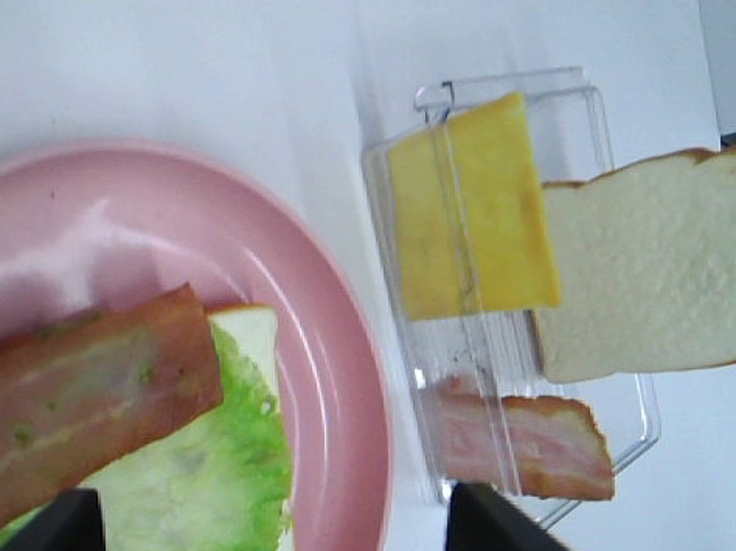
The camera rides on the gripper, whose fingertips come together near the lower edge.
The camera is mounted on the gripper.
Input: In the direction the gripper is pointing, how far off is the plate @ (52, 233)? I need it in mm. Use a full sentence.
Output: The fingertips would draw even with the plate @ (52, 233) after a forward move of 144 mm.
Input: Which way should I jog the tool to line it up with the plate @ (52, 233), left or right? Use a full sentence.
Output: The lateral correction needed for the plate @ (52, 233) is to the left.
